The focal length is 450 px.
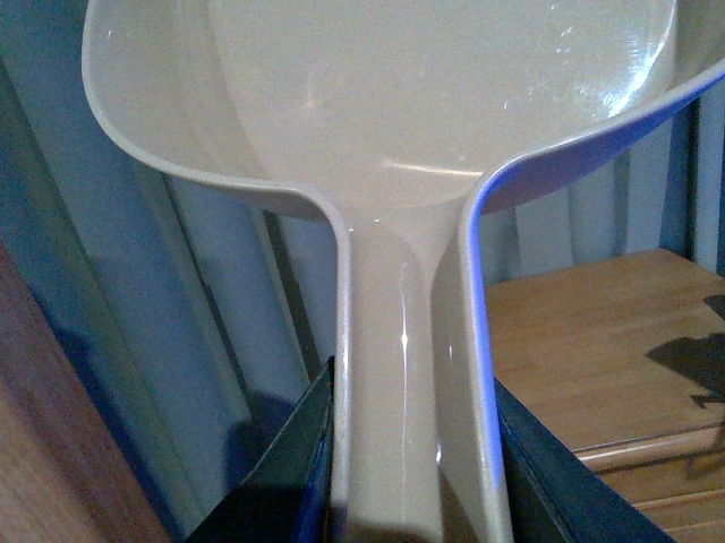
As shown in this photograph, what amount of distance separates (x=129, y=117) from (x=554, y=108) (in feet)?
0.483

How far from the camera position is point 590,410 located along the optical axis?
19.07 inches

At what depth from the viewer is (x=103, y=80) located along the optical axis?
15.0cm

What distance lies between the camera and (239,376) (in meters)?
0.793

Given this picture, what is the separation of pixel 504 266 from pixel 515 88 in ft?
2.235

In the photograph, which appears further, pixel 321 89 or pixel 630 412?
pixel 630 412

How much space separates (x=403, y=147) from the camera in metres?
0.170

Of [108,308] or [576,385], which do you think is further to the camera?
[108,308]

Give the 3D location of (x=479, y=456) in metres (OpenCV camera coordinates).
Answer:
(0.019, 0.029, 0.072)

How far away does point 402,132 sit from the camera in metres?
0.171

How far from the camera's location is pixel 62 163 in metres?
0.605

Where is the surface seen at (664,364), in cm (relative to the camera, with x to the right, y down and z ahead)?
(35.0, 10.1, 51.9)

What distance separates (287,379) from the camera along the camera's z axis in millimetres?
776

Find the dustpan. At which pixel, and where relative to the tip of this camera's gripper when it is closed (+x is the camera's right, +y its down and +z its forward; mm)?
[398, 136], offset (5, -75, 70)

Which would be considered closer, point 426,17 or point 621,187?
point 426,17

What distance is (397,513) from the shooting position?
8.1 cm

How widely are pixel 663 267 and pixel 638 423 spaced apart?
0.376m

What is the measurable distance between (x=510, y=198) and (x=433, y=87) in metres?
0.084
